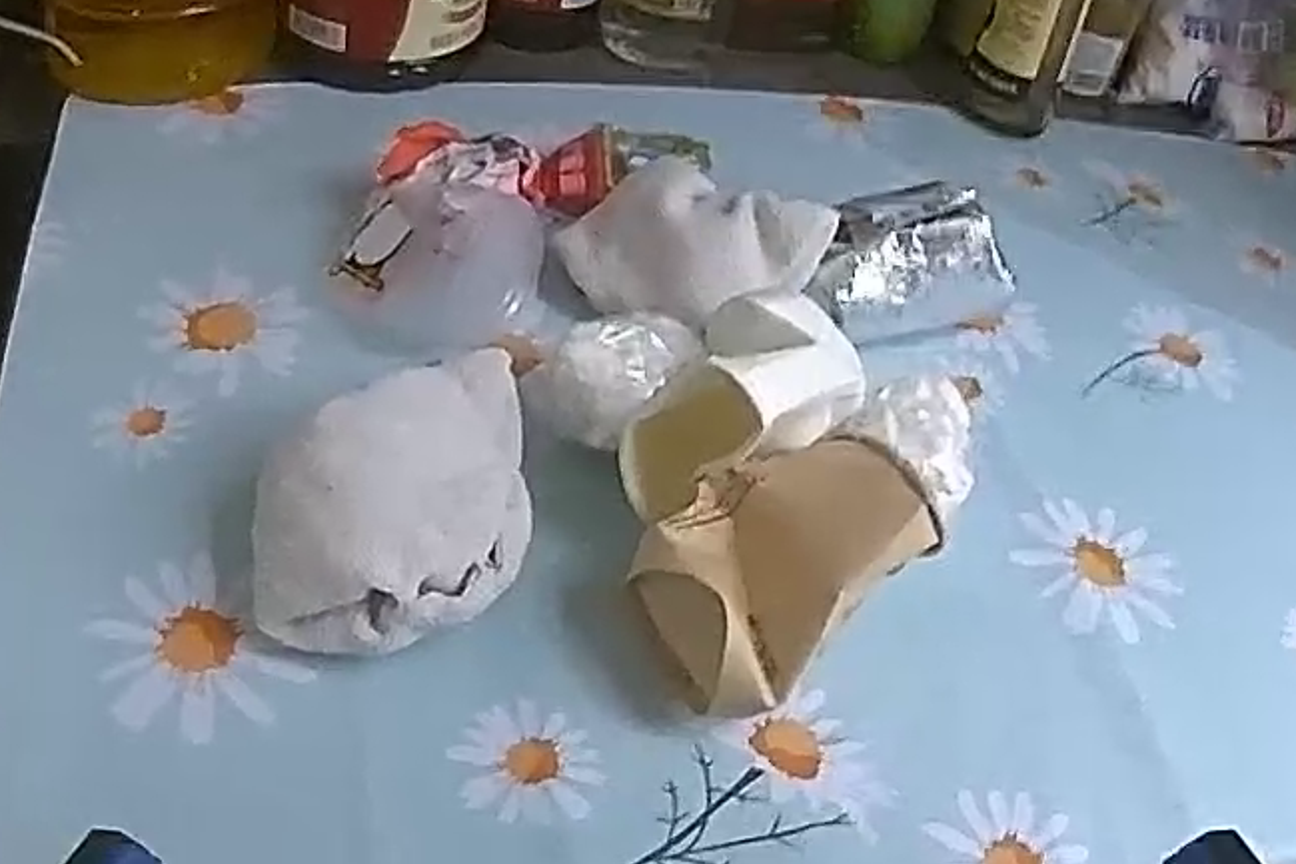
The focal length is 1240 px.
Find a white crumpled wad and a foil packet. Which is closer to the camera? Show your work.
White crumpled wad: at (388, 531), depth ≈ 32.1 cm
Foil packet: at (917, 262), depth ≈ 44.6 cm
Compare the depths: 32.1 < 44.6
Closer to the camera: white crumpled wad
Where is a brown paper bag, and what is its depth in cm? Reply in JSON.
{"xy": [787, 581], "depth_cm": 33.5}
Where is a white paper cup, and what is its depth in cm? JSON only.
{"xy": [747, 412], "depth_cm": 33.2}
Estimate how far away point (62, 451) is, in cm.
36.8
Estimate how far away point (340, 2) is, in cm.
49.8
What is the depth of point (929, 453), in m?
0.387
